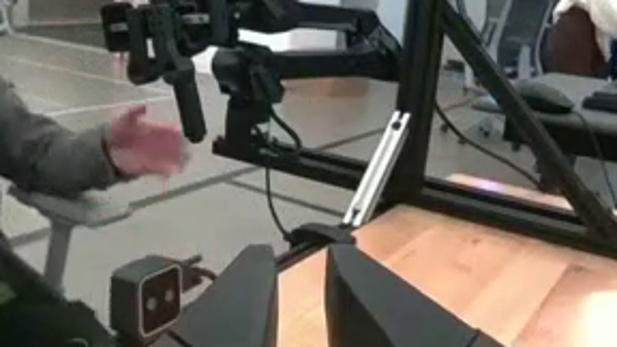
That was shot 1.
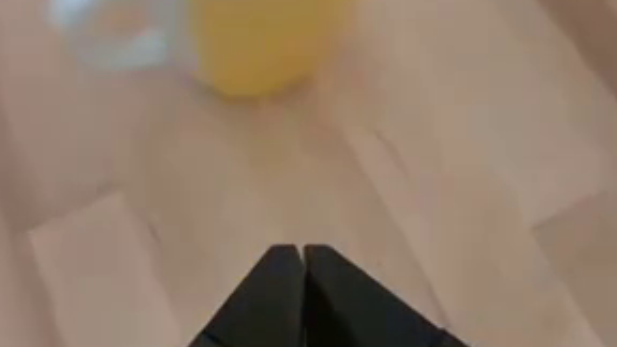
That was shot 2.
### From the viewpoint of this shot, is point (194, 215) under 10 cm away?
nope

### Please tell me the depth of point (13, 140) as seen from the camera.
Point (13, 140) sits about 27.9 cm away.

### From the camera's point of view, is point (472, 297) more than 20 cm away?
yep

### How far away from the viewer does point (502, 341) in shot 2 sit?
26.5 cm from the camera.

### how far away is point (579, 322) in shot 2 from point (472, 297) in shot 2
Roughly 4.0 cm.

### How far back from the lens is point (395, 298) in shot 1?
The depth is 8.7 cm.

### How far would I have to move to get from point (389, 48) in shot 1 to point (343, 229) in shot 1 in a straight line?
Looks like 25.7 cm.

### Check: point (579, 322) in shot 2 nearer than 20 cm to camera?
nope

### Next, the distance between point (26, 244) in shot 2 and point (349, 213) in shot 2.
Around 12.7 cm.

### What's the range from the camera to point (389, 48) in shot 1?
The camera is 84.5 cm from point (389, 48) in shot 1.

